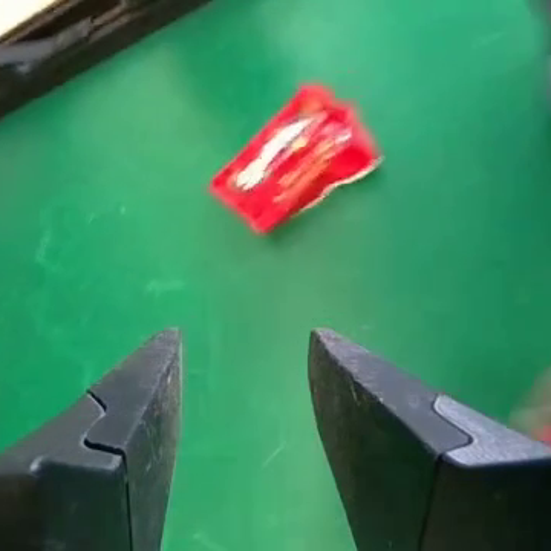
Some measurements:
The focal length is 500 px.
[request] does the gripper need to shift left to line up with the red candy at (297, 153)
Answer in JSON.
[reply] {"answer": false}
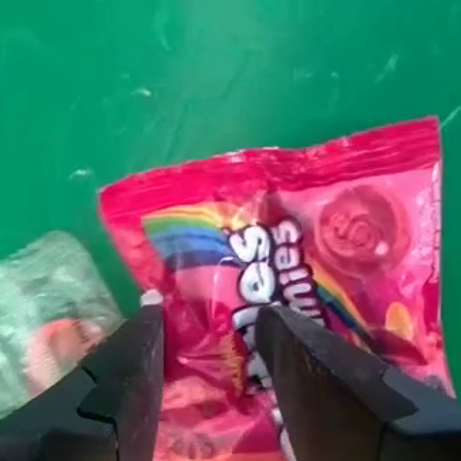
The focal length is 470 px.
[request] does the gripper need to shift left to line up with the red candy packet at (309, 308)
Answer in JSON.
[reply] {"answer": false}
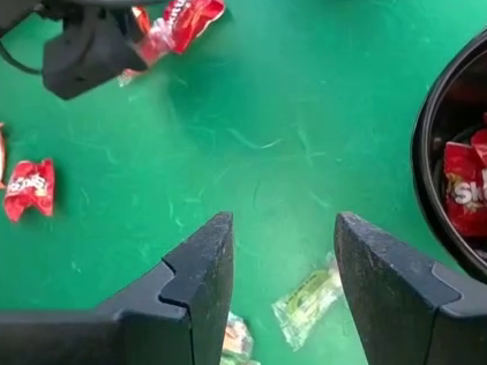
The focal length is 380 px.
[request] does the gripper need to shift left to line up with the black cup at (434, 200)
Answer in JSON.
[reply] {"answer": false}
